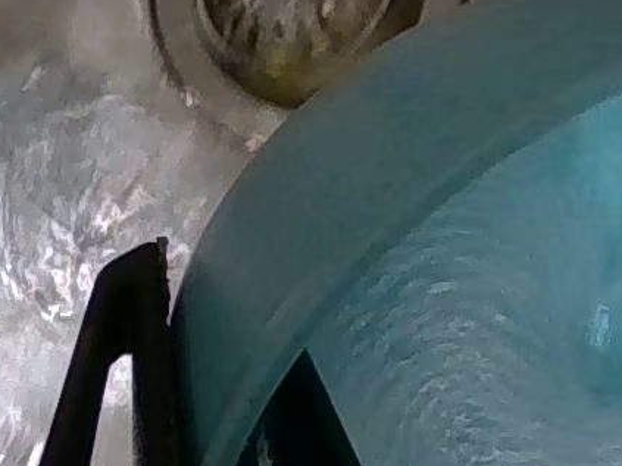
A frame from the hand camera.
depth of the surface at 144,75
32.1 centimetres, roughly.
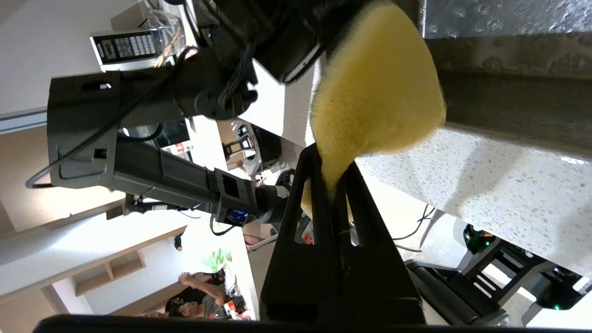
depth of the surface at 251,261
152.2 centimetres, roughly.
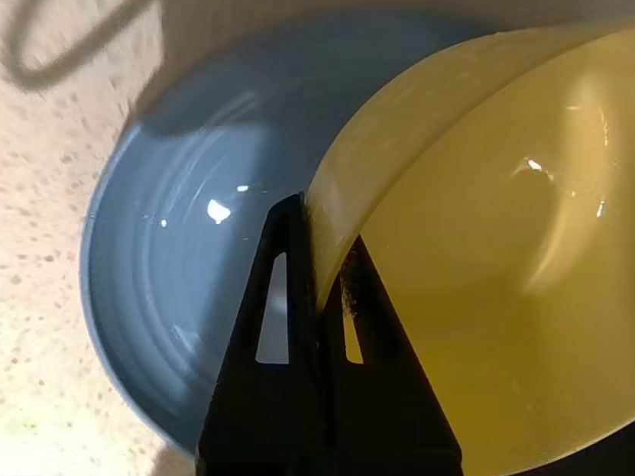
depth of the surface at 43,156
17.0 centimetres, roughly.
